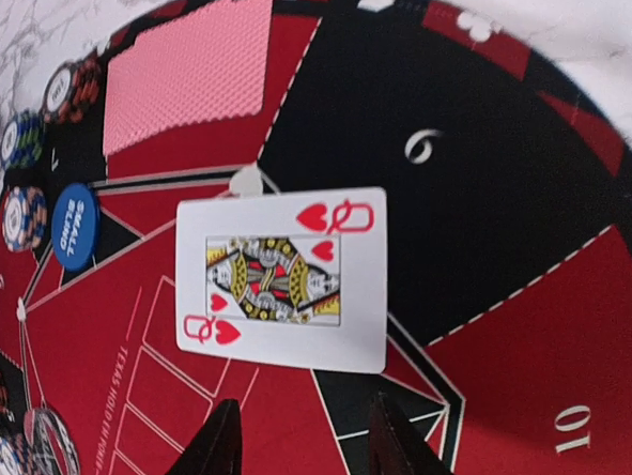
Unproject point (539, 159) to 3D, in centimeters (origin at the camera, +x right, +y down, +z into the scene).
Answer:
(7.5, -2.5, 10.6)

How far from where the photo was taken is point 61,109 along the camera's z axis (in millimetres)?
169

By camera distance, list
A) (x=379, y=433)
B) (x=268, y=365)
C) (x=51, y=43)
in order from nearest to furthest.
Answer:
(x=379, y=433), (x=268, y=365), (x=51, y=43)

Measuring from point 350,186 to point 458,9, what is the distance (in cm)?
8.3

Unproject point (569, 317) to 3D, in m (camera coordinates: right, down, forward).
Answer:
(0.083, 0.026, 0.100)

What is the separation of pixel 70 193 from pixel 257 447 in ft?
0.546

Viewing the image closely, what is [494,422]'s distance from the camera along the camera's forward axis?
0.345ft

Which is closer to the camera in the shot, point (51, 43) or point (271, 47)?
point (271, 47)

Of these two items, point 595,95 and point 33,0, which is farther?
point 33,0

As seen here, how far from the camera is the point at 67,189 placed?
178mm

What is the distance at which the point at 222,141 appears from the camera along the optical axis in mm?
147

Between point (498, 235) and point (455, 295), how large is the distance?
0.024 meters

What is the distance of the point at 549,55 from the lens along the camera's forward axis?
107 millimetres

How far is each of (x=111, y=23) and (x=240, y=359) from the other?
22.3cm

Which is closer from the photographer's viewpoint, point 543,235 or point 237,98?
point 543,235

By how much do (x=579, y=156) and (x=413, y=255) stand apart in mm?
68

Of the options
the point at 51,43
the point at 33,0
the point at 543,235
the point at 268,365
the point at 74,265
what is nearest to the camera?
the point at 543,235

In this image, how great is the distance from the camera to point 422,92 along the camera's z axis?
121 millimetres

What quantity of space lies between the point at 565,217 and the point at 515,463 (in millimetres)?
86

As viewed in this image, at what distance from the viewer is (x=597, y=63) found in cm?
10.0

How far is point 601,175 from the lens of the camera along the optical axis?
0.098 metres

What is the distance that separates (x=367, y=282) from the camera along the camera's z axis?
0.124 meters

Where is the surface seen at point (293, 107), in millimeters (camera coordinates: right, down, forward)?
(-9, -50, 137)
